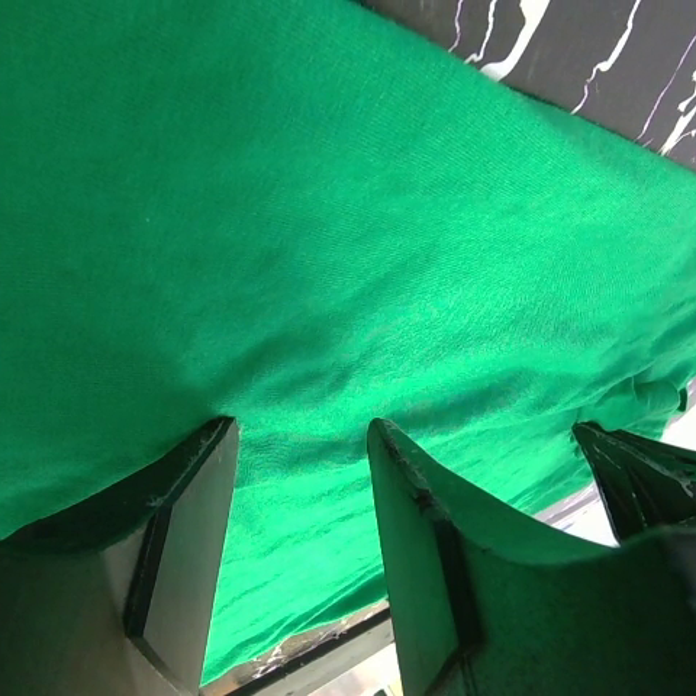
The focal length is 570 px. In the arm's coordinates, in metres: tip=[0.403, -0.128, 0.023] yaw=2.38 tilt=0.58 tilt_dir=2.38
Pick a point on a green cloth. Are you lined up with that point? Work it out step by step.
Green cloth: at (134, 221)
Going straight down, the gripper lands at: (283, 406)
Gap right in the image ≈ -0.026 m
Gap up in the image ≈ 0.069 m
Image right, in the arm's axes = (cos(yaw), sin(yaw)) = (cos(2.38), sin(2.38)) = (-0.724, 0.690)
Image up, in the arm's axes = (-sin(yaw), cos(yaw)) = (-0.690, -0.724)
Move = gap right × image right + gap up × image up = -0.026 × (-0.724, 0.690) + 0.069 × (-0.690, -0.724) = (-0.029, -0.068) m
Target = tip + move = (0.403, -0.128) + (-0.029, -0.068) = (0.374, -0.196) m
Length of the move = √((-0.029)² + (-0.068)²) = 0.074 m
Lined up (within 0.02 m)? 0.074 ≥ 0.02, so no
